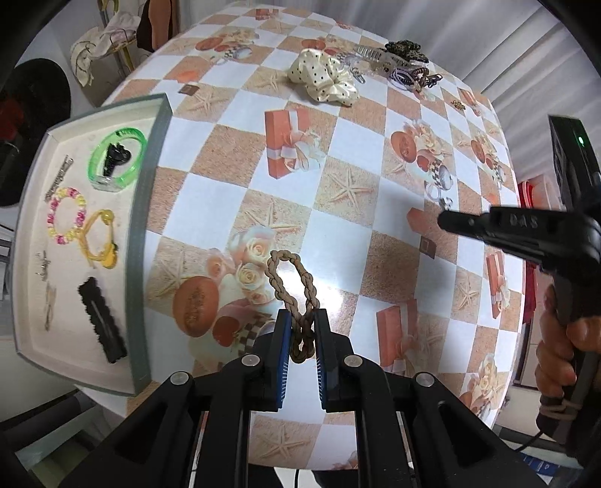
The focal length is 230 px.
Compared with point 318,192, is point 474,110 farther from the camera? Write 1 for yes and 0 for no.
1
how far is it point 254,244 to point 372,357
~6.1in.
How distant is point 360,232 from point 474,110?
~18.9in.
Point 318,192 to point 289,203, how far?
~1.3in.
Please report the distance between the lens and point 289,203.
~8.4in.
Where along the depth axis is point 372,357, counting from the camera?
~8.0in.
